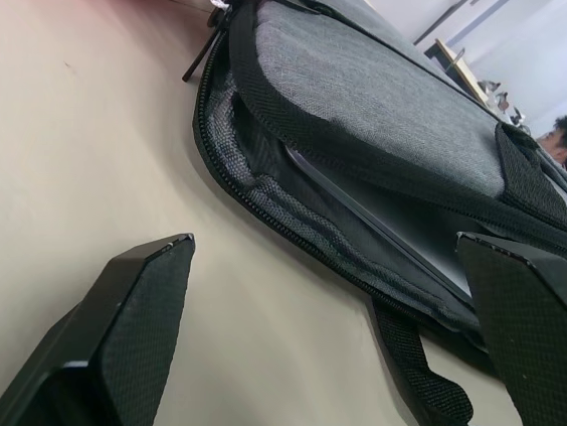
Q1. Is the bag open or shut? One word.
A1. Open

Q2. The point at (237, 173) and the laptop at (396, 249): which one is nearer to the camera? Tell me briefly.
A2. The point at (237, 173).

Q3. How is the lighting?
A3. Bright at the top right

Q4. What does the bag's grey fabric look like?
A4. It has a heathered, woven texture.

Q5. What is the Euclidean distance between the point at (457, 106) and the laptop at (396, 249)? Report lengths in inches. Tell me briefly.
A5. About 3.3 inches apart.

